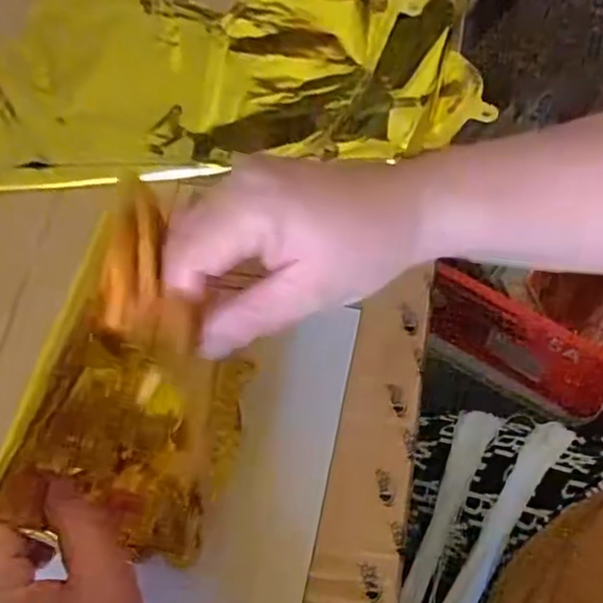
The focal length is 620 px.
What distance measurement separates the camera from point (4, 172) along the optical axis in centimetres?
46.5

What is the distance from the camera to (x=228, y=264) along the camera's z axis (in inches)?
10.50

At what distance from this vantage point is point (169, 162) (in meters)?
0.44

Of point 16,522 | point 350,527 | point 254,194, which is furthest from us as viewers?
point 350,527

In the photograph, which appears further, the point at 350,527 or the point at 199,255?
the point at 350,527

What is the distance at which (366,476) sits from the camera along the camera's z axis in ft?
1.04

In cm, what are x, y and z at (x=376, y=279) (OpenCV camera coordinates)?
(3.5, -0.7, 28.0)

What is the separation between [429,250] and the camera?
289mm

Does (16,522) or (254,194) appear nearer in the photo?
(16,522)

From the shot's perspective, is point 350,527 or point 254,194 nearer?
point 254,194

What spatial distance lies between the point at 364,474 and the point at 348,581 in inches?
2.25

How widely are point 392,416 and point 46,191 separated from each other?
27.1cm

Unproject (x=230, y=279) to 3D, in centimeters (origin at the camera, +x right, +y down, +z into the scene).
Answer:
(-2.7, -0.6, 26.8)

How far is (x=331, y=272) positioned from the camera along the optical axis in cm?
27.3

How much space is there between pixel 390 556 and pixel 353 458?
0.182ft

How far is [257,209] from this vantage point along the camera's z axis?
26.2 centimetres

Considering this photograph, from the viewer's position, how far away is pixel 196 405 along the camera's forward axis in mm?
285

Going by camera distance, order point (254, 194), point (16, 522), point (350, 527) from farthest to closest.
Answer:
point (350, 527), point (254, 194), point (16, 522)

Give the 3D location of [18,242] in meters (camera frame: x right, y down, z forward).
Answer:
(-0.174, -0.030, 0.431)

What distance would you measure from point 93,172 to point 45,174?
0.03 m

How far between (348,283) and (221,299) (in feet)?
0.18

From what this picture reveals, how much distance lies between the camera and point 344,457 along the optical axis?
322mm

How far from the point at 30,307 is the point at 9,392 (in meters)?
0.06
